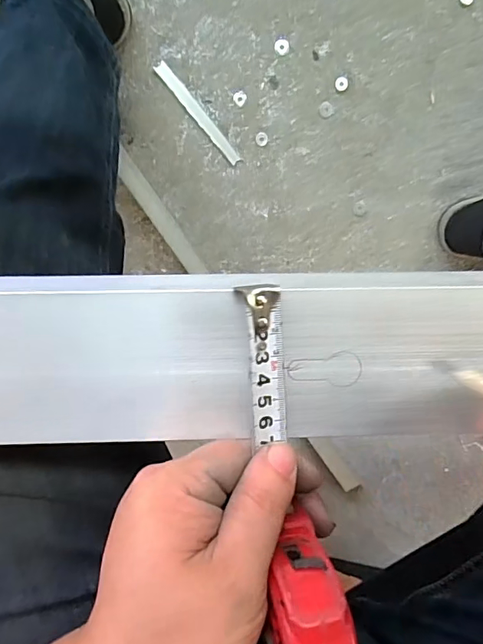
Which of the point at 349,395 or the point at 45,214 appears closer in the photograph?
the point at 349,395

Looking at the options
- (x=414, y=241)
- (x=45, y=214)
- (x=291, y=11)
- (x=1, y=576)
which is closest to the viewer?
(x=1, y=576)

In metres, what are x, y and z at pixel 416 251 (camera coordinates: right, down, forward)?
(0.251, -0.102, 0.682)

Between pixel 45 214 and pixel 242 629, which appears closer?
pixel 242 629

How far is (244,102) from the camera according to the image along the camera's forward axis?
622 millimetres

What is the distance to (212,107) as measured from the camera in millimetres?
623

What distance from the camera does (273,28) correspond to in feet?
1.971

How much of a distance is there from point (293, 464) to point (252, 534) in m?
0.037

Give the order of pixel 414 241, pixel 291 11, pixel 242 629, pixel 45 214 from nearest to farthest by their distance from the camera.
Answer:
pixel 242 629 < pixel 45 214 < pixel 291 11 < pixel 414 241

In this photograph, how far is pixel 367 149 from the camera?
643 millimetres

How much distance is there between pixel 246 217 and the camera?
0.658 metres

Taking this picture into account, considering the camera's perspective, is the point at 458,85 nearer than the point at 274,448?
No

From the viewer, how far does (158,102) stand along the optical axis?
2.035ft

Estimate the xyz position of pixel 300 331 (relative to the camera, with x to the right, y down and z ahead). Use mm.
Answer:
(26, 4, 207)

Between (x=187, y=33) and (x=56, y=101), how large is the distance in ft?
0.936

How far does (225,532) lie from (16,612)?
0.154 meters

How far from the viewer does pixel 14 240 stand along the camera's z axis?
1.033 ft

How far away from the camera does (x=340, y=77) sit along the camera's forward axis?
61.7cm

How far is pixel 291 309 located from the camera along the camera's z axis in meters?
0.206

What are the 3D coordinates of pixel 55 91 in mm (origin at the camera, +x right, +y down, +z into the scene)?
(-160, -198, 409)

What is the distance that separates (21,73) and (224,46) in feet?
0.998

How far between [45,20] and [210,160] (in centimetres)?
24.9

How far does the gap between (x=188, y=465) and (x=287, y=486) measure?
4.3 centimetres
